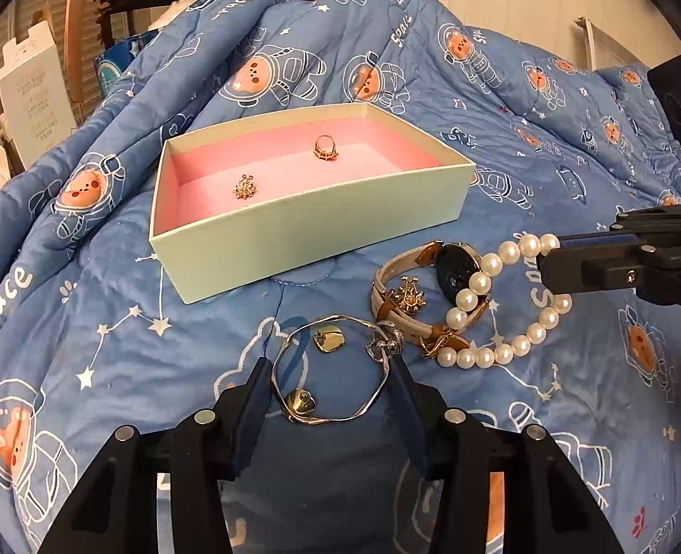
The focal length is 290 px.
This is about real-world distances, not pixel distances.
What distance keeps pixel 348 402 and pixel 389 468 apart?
0.03m

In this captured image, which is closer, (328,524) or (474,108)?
(328,524)

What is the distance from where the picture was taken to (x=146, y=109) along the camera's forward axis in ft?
0.60

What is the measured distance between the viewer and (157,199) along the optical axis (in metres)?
0.13

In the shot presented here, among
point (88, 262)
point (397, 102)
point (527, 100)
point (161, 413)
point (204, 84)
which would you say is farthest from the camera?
point (527, 100)

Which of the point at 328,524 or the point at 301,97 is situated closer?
the point at 328,524

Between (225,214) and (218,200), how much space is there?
4.24 inches

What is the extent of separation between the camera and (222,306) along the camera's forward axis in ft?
0.47

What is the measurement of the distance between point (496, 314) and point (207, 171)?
0.26m

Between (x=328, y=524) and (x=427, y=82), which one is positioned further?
(x=427, y=82)

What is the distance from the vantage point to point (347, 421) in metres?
0.11

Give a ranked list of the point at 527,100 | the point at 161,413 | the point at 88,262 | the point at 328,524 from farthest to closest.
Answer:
the point at 527,100 > the point at 88,262 > the point at 161,413 > the point at 328,524

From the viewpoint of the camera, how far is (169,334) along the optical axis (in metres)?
0.13

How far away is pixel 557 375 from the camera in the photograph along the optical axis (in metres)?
0.12

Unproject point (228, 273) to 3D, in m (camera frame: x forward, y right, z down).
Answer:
(0.142, -0.059, -0.002)

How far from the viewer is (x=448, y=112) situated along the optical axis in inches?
13.58

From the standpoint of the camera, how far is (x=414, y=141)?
21.4cm

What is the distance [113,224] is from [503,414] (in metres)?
0.29

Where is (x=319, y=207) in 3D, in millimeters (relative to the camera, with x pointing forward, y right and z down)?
(140, -10, -35)

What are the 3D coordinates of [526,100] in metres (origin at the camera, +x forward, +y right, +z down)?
(0.359, 0.335, -0.321)

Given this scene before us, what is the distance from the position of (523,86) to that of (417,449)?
22.31 inches

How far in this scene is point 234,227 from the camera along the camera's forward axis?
0.410ft

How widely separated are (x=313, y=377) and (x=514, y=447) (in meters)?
0.09
